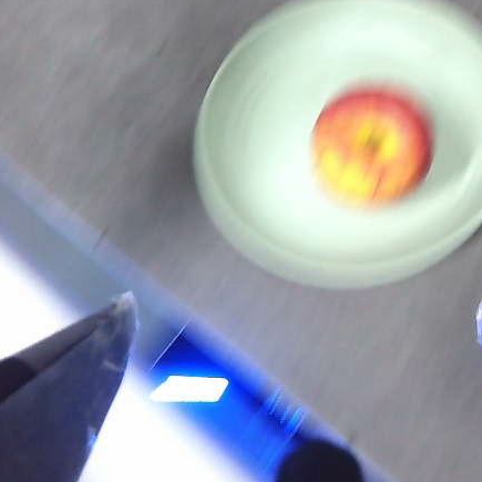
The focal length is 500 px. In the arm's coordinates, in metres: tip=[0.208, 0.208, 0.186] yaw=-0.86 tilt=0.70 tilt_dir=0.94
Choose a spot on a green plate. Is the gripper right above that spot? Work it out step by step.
Green plate: pixel (340, 37)
Spot straight below the gripper: (363, 347)
Gap right in the picture ≈ -0.009 m
Gap up in the picture ≈ 0.206 m
Picture right, in the arm's axes = (cos(yaw), sin(yaw)) = (cos(-0.86), sin(-0.86)) = (0.652, -0.758)
Picture up, in the arm's axes = (-sin(yaw), cos(yaw)) = (0.758, 0.652)
Move = gap right * picture right + gap up * picture up = -0.009 * (0.652, -0.758) + 0.206 * (0.758, 0.652) = (0.150, 0.141) m
Goal = tip + move = (0.208, 0.208) + (0.150, 0.141) = (0.358, 0.349) m
Distance to move = sqrt(0.150^2 + 0.141^2) = 0.206 m
Lined up (within 0.02 m)? 0.206 >= 0.02, so no
